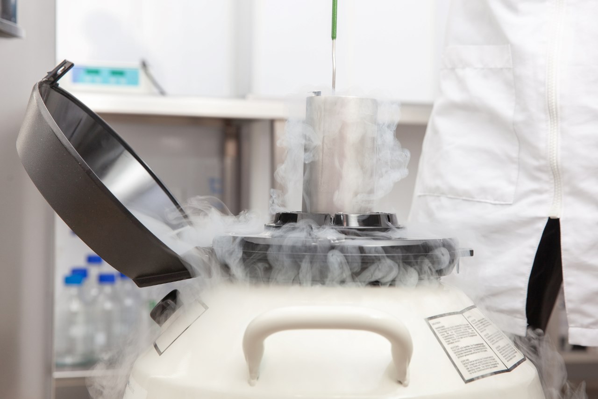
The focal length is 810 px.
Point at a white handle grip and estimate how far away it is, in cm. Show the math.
Pixel: (328, 322)
Edge pixels: (245, 330), (410, 335)
Span in the image = sqrt((410 - 245)^2 + (335 - 330)^2) = 165 px
True span ≈ 14.6 cm
Distance from the camera = focal length * true span / span in the image = 810 * 14.6 / 165 = 71.7 cm
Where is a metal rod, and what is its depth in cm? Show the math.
Pixel: (333, 66)
Edge pixels: (333, 40), (333, 93)
Span in the image = 93 - 40 = 53 px
True span ≈ 6.1 cm
Distance from the camera = focal length * true span / span in the image = 810 * 6.1 / 53 = 93.2 cm
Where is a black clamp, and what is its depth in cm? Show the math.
Pixel: (166, 307)
Edge pixels: (154, 320), (178, 290)
Span in the image = sqrt((178 - 154)^2 + (320 - 290)^2) = 38 px
True span ≈ 4.2 cm
Distance from the camera = focal length * true span / span in the image = 810 * 4.2 / 38 = 89.5 cm
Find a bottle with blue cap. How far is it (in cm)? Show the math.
Pixel: (72, 325)
Edge pixels: (71, 275), (72, 365)
Span in the image = sqrt((72 - 71)^2 + (365 - 275)^2) = 90 px
True span ≈ 20.5 cm
Distance from the camera = focal length * true span / span in the image = 810 * 20.5 / 90 = 184.5 cm
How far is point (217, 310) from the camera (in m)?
0.809
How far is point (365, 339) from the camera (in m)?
0.771
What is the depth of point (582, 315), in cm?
118.1
